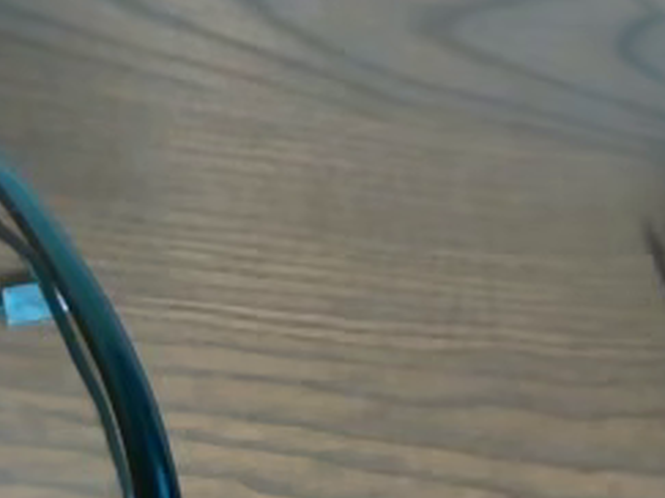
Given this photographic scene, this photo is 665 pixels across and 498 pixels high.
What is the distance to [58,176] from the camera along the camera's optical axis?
350mm

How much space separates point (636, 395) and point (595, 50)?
0.634 ft

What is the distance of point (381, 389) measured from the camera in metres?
0.41

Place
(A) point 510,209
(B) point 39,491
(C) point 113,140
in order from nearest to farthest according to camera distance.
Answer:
(B) point 39,491 < (C) point 113,140 < (A) point 510,209

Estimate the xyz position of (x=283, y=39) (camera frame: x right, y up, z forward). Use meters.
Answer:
(-0.025, 0.098, 0.426)

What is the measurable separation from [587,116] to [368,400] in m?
0.22

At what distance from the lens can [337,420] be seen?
0.39 meters

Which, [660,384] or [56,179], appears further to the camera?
[660,384]

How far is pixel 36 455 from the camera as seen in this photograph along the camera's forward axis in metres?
0.32

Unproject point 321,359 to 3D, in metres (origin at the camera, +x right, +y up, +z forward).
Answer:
(-0.006, -0.049, 0.392)

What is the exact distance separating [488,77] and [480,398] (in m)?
0.17

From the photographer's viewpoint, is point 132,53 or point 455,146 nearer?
point 132,53

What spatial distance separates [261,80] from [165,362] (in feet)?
0.46

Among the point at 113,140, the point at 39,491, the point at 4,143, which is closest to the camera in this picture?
the point at 39,491

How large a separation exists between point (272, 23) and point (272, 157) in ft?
0.22

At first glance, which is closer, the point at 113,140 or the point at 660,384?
the point at 113,140

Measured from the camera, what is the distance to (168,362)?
354 millimetres

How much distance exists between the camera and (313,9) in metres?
0.44

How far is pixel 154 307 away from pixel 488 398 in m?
0.17

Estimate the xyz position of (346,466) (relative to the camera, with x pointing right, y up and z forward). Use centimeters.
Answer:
(0.5, -9.4, 38.5)

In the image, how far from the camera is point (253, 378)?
0.37m

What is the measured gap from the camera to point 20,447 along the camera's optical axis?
31.4 centimetres

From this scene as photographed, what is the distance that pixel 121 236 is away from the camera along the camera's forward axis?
1.171 feet
